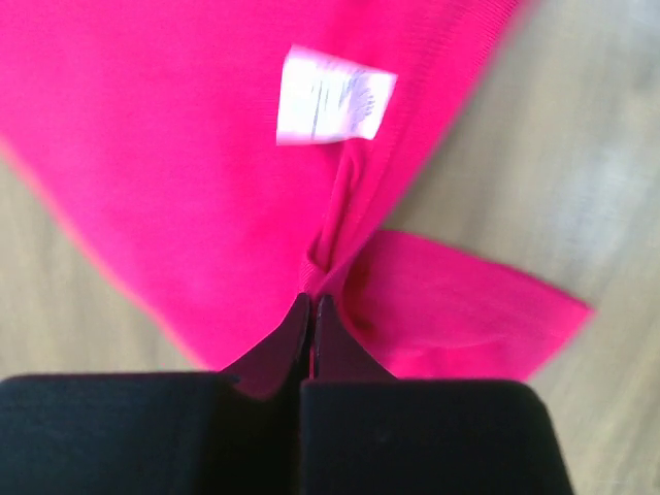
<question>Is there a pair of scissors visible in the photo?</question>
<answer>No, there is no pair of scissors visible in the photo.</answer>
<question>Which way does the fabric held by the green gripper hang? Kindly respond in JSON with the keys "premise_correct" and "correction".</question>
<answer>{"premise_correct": false, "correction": "The gripper is black or very dark, not green."}</answer>
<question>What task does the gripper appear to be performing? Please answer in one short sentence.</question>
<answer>The gripper appears to be grasping and handling a piece of fabric, possibly a garment.</answer>
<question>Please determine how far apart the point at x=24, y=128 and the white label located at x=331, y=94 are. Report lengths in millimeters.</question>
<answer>169 millimeters</answer>
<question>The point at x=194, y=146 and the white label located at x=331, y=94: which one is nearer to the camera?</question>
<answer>The white label located at x=331, y=94</answer>
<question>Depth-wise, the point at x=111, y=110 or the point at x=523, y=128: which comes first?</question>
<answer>The point at x=523, y=128</answer>
